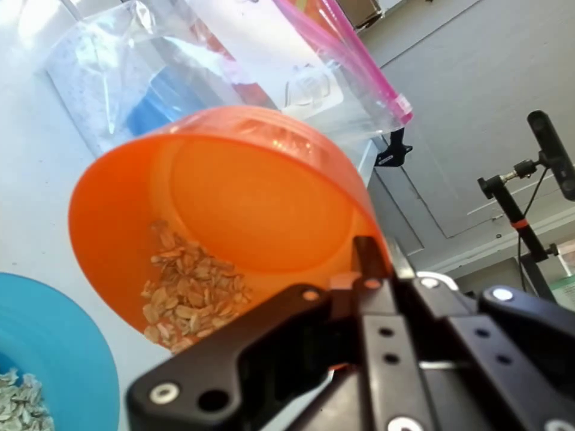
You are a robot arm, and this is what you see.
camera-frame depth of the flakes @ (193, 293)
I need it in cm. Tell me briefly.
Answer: Approximately 19.4 cm.
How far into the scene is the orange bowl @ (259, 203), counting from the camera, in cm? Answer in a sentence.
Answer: It's 18.9 cm away.
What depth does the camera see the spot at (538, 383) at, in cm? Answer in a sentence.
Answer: It's roughly 7.8 cm from the lens.
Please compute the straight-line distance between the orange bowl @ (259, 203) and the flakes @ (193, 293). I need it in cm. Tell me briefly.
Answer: Close to 4.9 cm.
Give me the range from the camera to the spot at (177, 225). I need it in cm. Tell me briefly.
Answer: About 19.9 cm from the camera.
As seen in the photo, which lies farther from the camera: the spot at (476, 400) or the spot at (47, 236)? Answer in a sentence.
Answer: My answer is the spot at (47, 236).
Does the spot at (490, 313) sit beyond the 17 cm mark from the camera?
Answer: no
